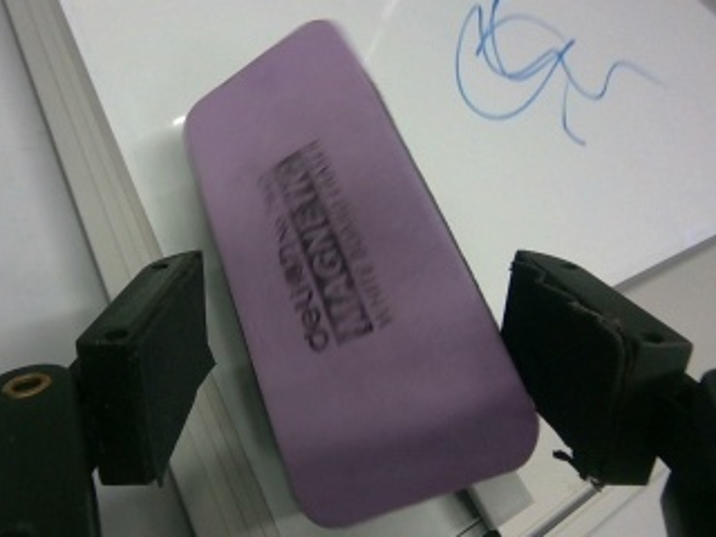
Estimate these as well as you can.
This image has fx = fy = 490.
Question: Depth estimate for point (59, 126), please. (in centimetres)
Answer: The camera is 14.0 cm from point (59, 126).

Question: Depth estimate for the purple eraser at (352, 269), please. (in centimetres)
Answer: The camera is 9.7 cm from the purple eraser at (352, 269).

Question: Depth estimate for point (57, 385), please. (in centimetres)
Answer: The camera is 6.2 cm from point (57, 385).

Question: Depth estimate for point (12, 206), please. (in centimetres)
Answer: The camera is 13.2 cm from point (12, 206).

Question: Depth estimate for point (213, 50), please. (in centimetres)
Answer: The camera is 18.1 cm from point (213, 50).

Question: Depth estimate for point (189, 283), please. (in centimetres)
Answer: The camera is 8.7 cm from point (189, 283).

